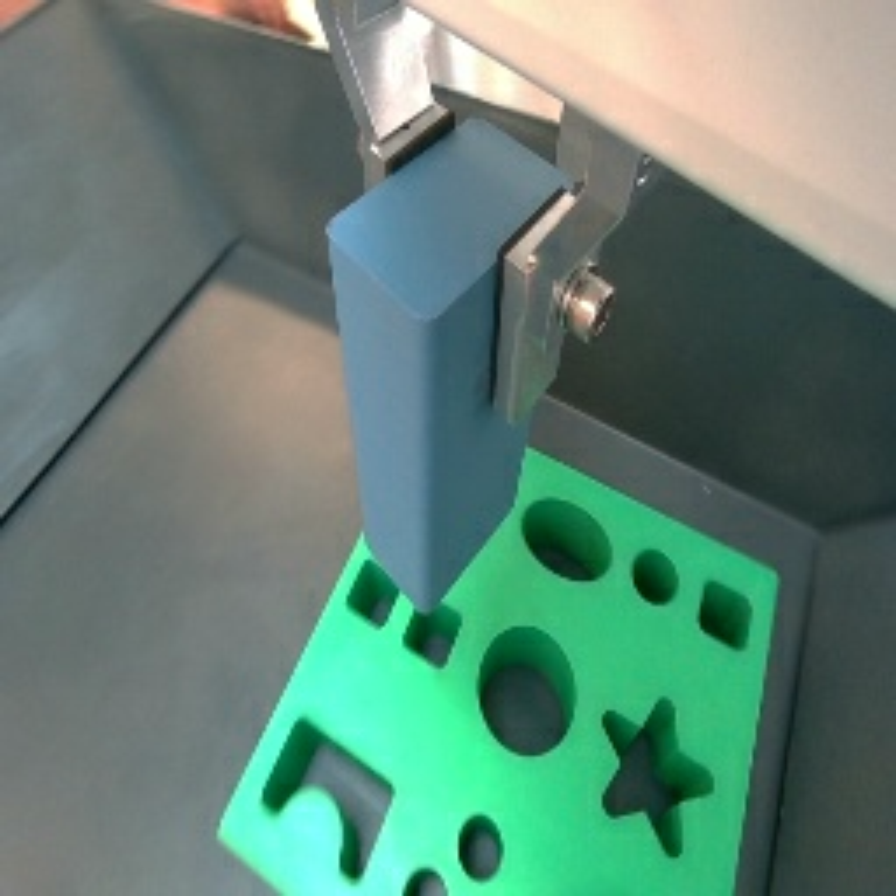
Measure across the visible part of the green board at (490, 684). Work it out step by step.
Physical size: about 24.0 cm
Edge pixels: (302, 658), (752, 722)
Size in pixels = sqrt((752 - 302)^2 + (722 - 658)^2) = 455 px
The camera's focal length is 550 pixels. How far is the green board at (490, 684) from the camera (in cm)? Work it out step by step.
Depth = focal length * physical size / size in pixels = 550 * 24.0 / 455 = 29.0 cm
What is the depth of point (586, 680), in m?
0.293
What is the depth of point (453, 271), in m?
0.112
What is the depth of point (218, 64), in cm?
41.8
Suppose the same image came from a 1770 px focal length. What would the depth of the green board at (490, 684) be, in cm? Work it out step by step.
Depth = focal length * physical size / size in pixels = 1770 * 24.0 / 455 = 93.4 cm
